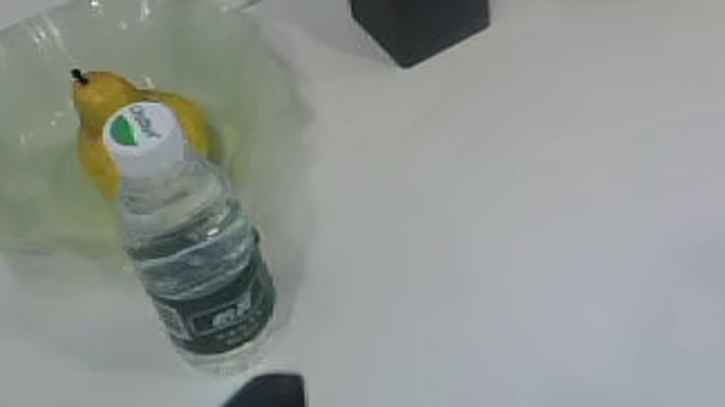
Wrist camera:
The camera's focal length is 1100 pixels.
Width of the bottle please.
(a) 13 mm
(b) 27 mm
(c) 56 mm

c

